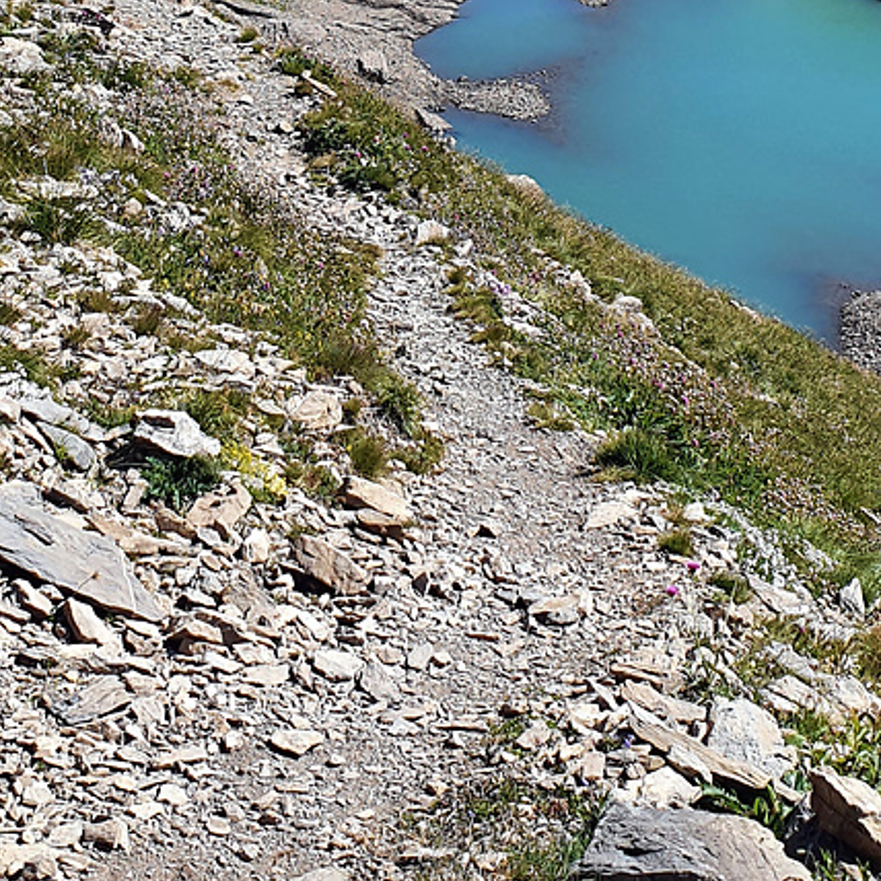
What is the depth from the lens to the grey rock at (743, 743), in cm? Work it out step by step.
Opposite edges: (708, 722), (793, 761)
Physical size parallel to the image plane: about 15.9 cm
Size in the image = sqrt((793 - 708)^2 + (761 - 722)^2) = 94 px
Focal length: about 2220 px
Depth = focal length * physical size / size in the image = 2220 * 15.9 / 94 = 375.5 cm
